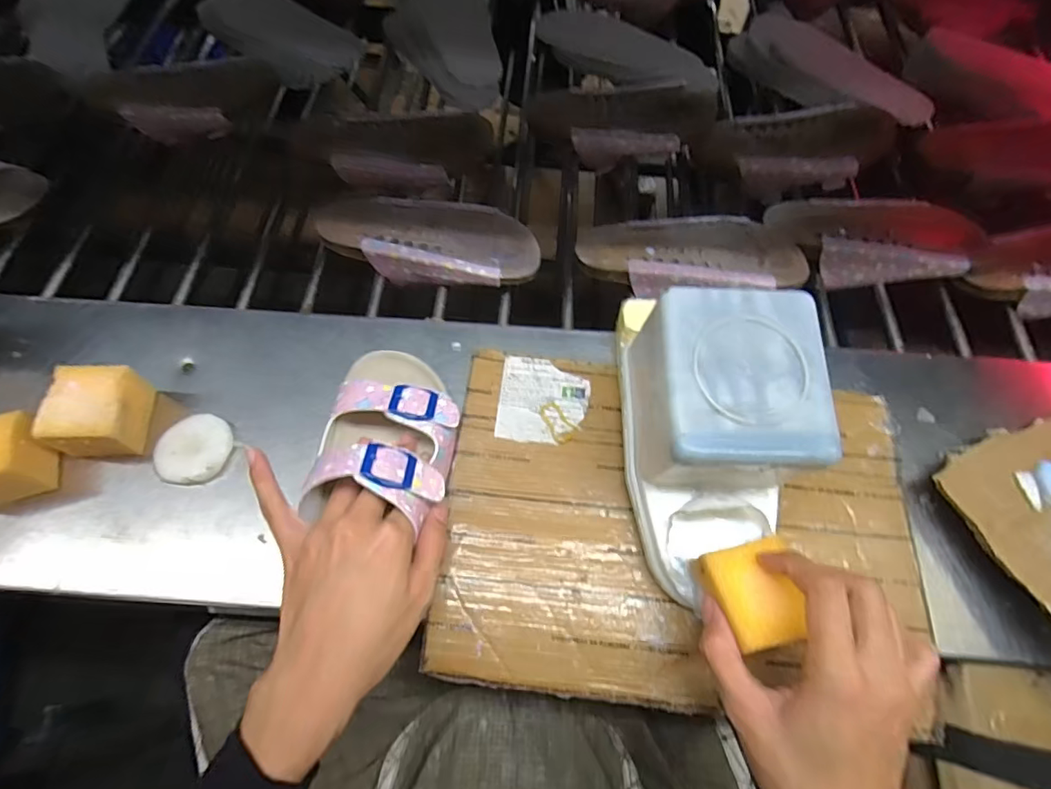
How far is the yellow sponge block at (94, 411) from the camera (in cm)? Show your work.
Opposite edges: (36, 411), (154, 411)
Physical size ~ 8.7 cm
Apparent size = 154 - 36 = 118 px
Focal length ~ 510 px
Distance from the camera = focal length * physical size / apparent size = 510 * 8.7 / 118 = 37.6 cm
